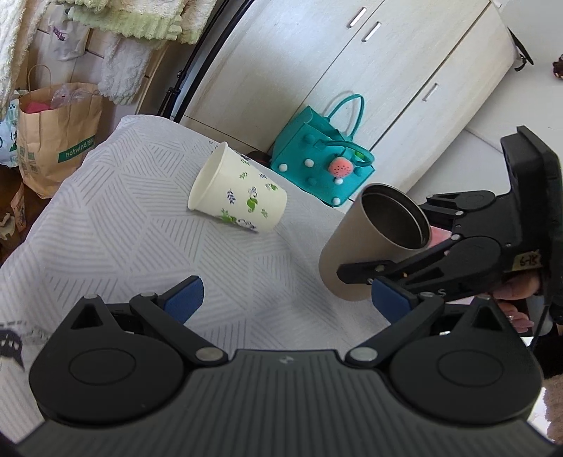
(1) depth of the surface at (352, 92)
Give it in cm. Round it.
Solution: around 83 cm
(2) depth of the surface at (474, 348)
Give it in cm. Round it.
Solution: around 5 cm
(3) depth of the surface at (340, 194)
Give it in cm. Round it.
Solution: around 86 cm
